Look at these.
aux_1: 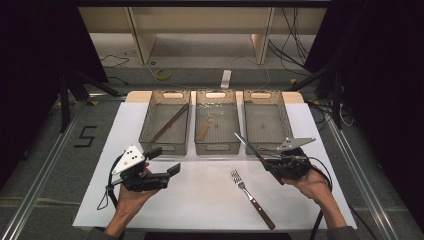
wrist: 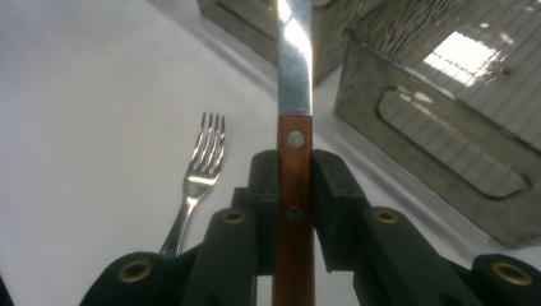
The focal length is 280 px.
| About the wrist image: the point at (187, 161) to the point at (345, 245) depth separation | 5.3 inches |
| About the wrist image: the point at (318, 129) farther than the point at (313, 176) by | 4.9 inches |
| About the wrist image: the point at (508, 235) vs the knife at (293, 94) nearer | the knife at (293, 94) |
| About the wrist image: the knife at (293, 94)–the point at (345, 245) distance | 2.0 inches |
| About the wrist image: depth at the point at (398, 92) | 5.9 inches |
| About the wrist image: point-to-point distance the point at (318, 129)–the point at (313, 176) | 5.1 inches |
